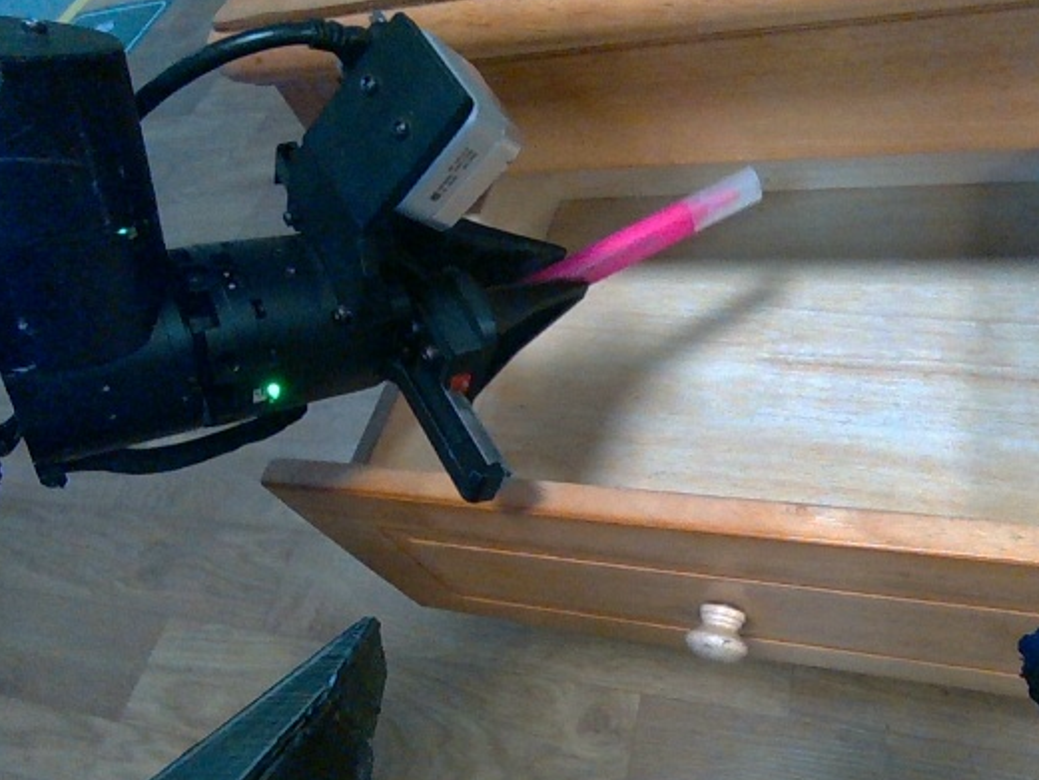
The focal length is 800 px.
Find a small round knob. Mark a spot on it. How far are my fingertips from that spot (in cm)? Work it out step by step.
Where the fingertips would meet: at (691, 639), depth ≈ 10.0 cm
Small round knob: at (718, 627), depth ≈ 31.3 cm
Forward = object depth - fingertip depth = 31.3 - 10.0 = 21.3 cm
Right of the fingertips ≈ 2.7 cm
Down from the fingertips ≈ 4.3 cm
Total distance = sqrt(forward^2 + right^2 + down^2) = sqrt(21.3^2 + 2.7^2 + 4.3^2) = 21.9 cm
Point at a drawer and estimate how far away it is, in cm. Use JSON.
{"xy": [888, 581], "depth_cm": 26.4}
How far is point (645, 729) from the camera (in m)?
0.639
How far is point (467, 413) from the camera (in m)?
0.254
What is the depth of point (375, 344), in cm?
25.5
